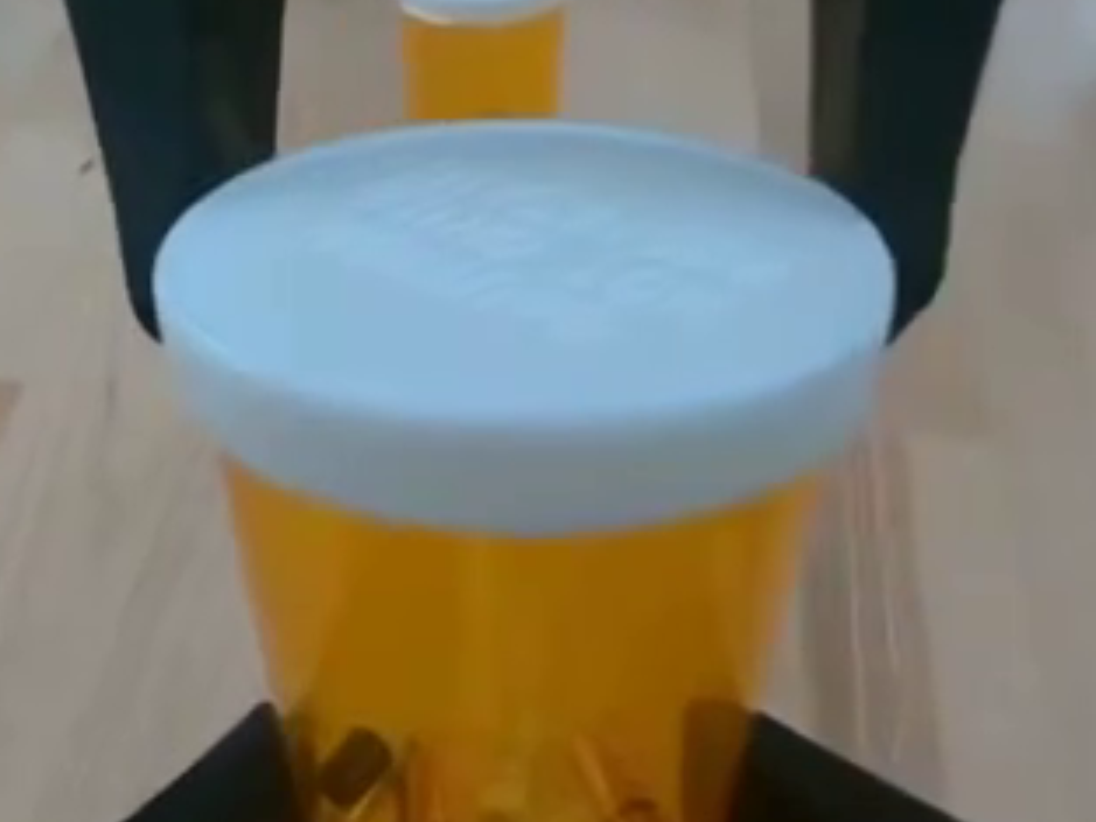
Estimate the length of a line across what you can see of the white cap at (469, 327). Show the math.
Actual size ≈ 4.1 cm
Edges: (162, 327), (887, 327)
Size in pixels = 887 − 162 = 725 px
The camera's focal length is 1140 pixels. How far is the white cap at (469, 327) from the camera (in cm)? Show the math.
Depth = focal length × actual size / size in pixels = 1140 × 4.1 / 725 = 6.4 cm
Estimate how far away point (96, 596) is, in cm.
24.4
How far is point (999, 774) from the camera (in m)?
0.211
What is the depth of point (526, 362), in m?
0.061
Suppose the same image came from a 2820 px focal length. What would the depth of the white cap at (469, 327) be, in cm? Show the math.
Depth = focal length × actual size / size in pixels = 2820 × 4.1 / 725 = 15.9 cm
